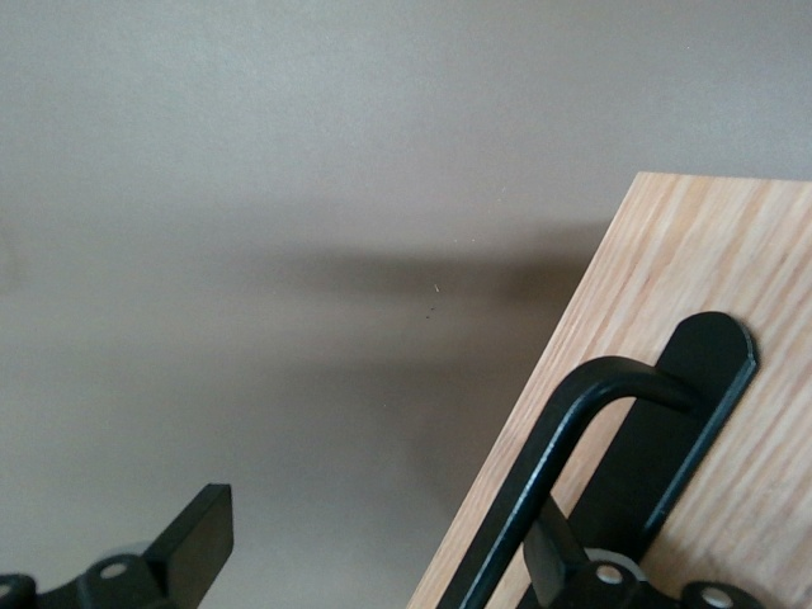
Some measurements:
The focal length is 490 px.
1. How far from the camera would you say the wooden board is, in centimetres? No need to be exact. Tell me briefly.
Looks like 16 cm.
